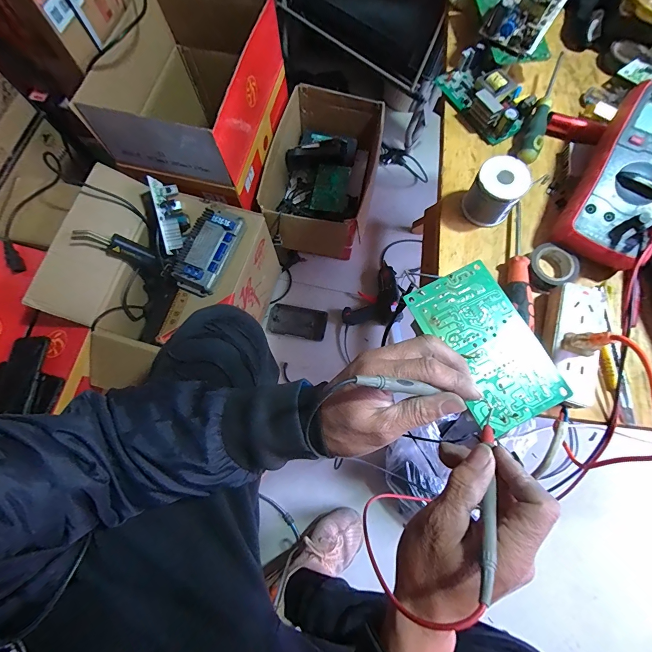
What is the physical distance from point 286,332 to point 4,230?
2.064 feet

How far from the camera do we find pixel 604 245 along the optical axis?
342 millimetres

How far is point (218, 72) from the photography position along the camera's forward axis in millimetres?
876

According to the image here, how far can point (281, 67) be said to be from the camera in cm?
79.6

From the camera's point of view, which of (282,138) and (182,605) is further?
(282,138)

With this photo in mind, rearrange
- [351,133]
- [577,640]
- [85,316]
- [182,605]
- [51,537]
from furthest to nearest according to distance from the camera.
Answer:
[351,133], [577,640], [85,316], [182,605], [51,537]

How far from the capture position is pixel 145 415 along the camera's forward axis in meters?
0.304

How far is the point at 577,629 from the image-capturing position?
717 millimetres

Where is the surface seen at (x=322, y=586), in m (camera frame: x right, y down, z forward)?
(-0.006, 0.453, 0.588)

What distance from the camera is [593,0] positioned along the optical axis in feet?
1.481

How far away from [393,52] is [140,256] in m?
0.793

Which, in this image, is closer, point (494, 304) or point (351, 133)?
point (494, 304)

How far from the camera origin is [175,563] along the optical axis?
1.247 feet

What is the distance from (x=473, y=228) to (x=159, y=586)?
0.528 m

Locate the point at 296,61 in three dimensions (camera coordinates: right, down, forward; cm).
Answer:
(-9.5, -85.9, 109.7)

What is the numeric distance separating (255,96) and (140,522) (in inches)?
31.42

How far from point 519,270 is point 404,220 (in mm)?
713

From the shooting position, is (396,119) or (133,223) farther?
(396,119)

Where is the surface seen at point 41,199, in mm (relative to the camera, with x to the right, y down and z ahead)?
(-584, -259, 694)

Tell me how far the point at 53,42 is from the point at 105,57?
90mm

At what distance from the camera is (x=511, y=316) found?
32.1 centimetres

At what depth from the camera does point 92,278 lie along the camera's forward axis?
634 millimetres

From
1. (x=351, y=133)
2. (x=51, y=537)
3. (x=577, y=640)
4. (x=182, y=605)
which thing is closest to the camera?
(x=51, y=537)
